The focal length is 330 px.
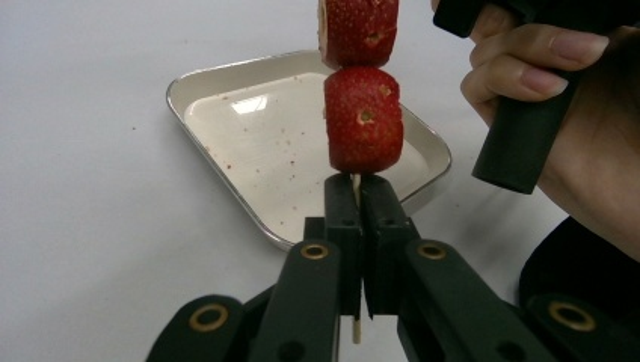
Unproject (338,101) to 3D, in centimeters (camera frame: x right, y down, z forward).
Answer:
(0.5, -2.2, 8.9)

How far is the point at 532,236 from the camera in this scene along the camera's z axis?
21.9 cm

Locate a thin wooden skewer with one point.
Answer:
(355, 329)

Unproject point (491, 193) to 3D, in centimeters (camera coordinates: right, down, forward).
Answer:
(12.5, 0.9, 23.8)

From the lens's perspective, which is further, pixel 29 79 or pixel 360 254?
pixel 29 79

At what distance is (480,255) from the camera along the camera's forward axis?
7.78 inches

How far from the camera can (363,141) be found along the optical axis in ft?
0.292

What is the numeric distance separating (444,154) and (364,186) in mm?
151

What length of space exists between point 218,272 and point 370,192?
0.094m

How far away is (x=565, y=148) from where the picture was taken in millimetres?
139

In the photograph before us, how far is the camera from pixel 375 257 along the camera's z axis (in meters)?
0.076

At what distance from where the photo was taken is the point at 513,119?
130 mm

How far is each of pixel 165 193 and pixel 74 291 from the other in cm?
5.8

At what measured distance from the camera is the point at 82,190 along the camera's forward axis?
0.162 meters

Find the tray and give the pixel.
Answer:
(263,142)

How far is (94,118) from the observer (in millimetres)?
193

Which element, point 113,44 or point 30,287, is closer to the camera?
point 30,287

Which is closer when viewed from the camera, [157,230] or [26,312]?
[26,312]
